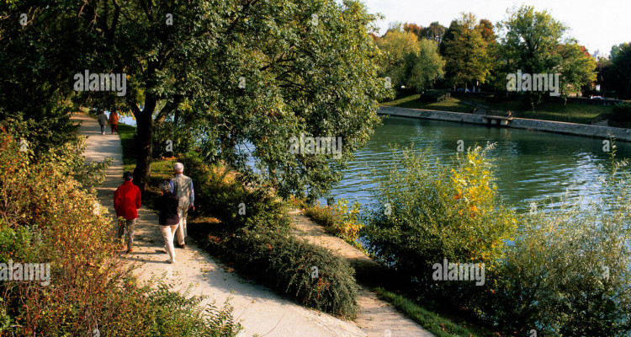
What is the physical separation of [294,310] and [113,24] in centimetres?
927

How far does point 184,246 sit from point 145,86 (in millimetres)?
4571

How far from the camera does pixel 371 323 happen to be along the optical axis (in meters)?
8.69

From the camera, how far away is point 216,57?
11.0 metres

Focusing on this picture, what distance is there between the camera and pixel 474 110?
204 feet

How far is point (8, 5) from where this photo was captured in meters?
10.9

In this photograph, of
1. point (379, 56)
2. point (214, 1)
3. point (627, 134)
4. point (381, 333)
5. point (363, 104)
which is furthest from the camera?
point (627, 134)

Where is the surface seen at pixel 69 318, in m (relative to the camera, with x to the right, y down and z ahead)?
(-3.02, 1.85, 5.19)

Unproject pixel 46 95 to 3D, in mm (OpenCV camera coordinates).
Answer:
(-8485, -2297, 13328)

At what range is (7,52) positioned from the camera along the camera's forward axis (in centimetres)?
1076

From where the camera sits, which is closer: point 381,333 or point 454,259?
point 381,333

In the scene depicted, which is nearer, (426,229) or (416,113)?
(426,229)

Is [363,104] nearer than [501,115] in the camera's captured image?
Yes

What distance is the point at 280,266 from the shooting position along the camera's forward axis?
897cm

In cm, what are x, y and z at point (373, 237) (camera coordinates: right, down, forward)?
(160, 187, 1152)

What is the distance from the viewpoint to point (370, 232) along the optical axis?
11.6 meters

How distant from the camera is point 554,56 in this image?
54844 mm

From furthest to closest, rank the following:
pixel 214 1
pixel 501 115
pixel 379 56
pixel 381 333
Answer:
pixel 501 115, pixel 379 56, pixel 214 1, pixel 381 333

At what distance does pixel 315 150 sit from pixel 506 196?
49.7ft

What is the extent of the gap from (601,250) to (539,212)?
1626 mm

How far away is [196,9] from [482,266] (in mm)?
9333

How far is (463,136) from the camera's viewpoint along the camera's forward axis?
45.8 metres

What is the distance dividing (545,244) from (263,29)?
8.79 m
